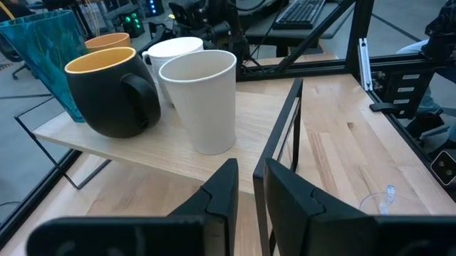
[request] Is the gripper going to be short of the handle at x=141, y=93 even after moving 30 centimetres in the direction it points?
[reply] No
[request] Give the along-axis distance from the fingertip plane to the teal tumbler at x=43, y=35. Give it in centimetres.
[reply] Around 23.0 centimetres
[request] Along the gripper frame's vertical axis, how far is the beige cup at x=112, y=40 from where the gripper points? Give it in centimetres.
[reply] 6.8 centimetres up
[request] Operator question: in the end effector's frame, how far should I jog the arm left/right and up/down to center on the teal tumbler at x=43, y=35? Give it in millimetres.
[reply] 257 millimetres left, then 71 millimetres up
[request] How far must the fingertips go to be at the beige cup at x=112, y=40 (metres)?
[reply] Around 0.417 metres
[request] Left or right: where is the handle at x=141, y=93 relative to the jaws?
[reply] Left
